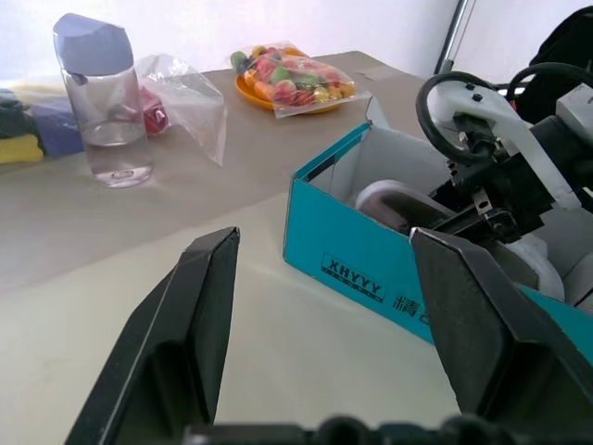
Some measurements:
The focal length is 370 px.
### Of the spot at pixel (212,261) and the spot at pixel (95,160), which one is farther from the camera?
the spot at pixel (95,160)

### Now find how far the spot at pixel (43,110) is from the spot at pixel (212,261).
0.367 metres

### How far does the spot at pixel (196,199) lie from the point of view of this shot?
0.381 metres

